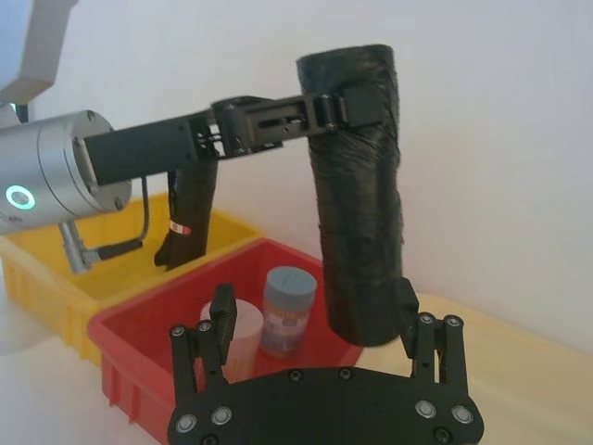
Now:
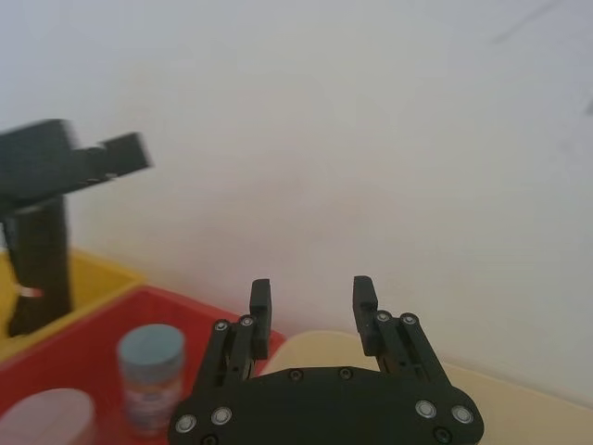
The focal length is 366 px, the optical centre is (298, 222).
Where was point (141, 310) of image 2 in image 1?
[261, 258]
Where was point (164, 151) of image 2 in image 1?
hidden
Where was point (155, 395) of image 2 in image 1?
[291, 321]
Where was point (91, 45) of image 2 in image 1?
[241, 27]
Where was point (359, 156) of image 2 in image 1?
[482, 139]
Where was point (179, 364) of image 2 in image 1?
[311, 300]
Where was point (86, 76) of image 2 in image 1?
[232, 53]
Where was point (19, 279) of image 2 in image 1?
[176, 217]
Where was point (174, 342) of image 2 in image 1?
[309, 281]
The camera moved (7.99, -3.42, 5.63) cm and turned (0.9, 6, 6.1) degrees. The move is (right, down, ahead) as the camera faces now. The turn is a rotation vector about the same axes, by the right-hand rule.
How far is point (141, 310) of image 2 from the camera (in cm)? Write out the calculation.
Same point in image 1: (261, 258)
Lens distortion: small
Corrected for the turn = (261, 258) rotated by (-0.9, -6, -6.1) degrees = (226, 270)
Disparity in x = 226 − 141 = 85 px
Pixels from centre = 226 − 298 = -72 px
Depth = (focal length × move right − pixels from centre × move ahead) ÷ disparity = (366 × 7.99 − (-72) × 5.63) ÷ 85 = (2924.34 − (-405.36)) ÷ 85 = 3329.7 ÷ 85 = 39.2 cm
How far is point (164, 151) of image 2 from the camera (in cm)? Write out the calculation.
Same point in image 1: hidden, so can't triangulate
Depth by eye ≈ 39.1 cm
